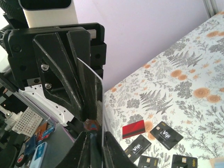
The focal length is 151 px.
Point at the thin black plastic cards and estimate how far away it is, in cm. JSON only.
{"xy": [166, 134], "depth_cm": 43.1}
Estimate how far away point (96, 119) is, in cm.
9.0
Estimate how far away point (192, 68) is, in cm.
54.9
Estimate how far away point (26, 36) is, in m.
0.13
